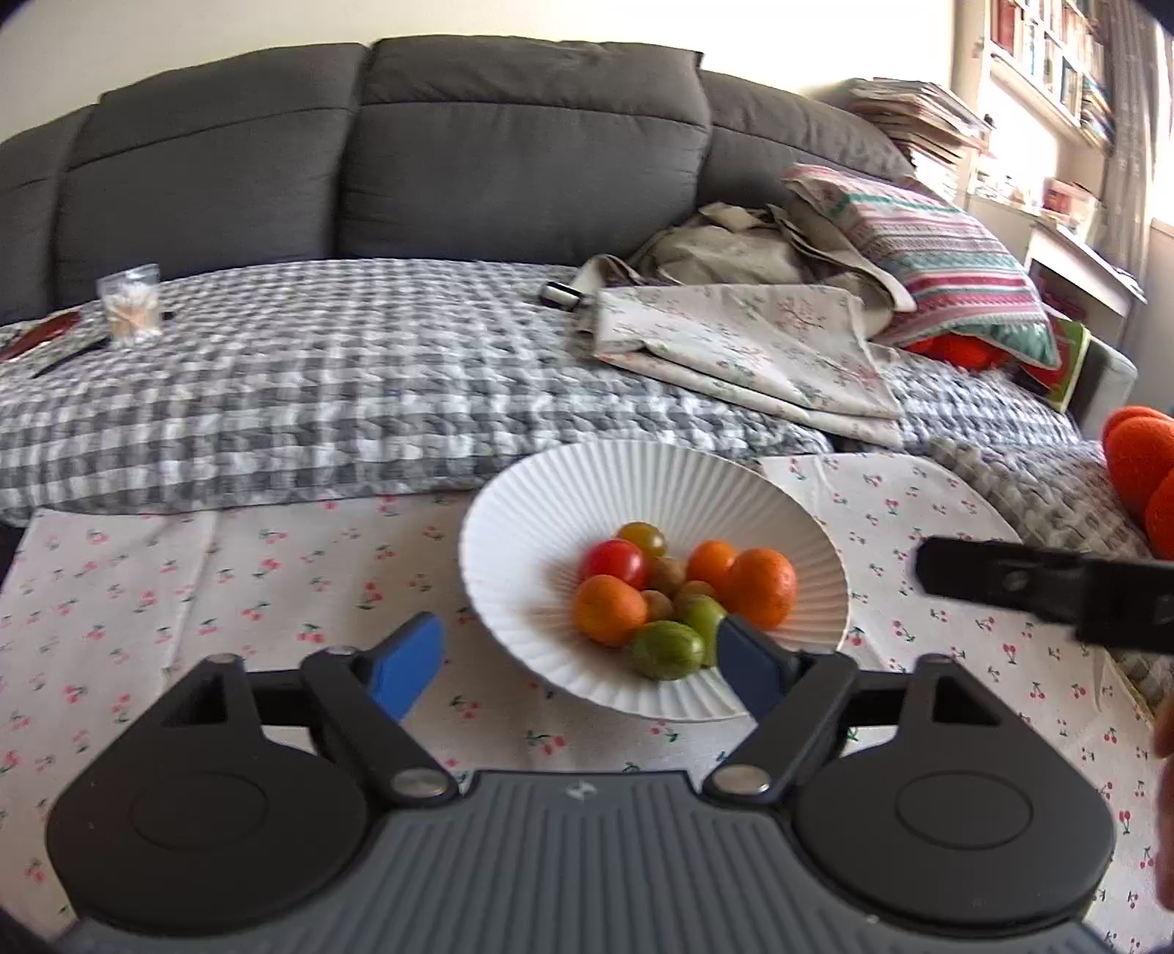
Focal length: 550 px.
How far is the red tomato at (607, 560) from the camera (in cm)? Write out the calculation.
Real size ~ 3.5 cm
Edges: (583, 557), (647, 566)
Size in the image = sqrt((647 - 583)**2 + (566 - 557)**2) = 65 px
Distance from the camera = focal length * real size / size in the image = 550 * 3.5 / 65 = 29.6 cm
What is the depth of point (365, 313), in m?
0.50
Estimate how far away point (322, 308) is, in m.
0.51
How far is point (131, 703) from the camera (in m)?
0.20
